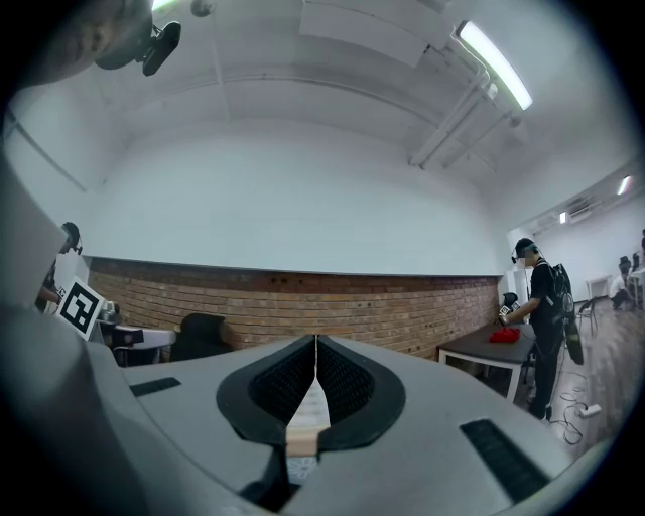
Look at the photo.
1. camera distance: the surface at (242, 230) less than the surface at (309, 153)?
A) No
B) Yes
B) Yes
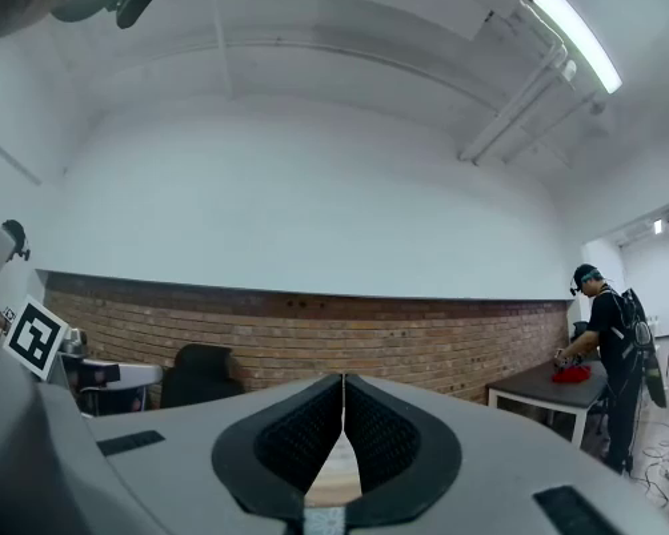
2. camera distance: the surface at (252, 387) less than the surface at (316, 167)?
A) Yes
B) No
A) Yes
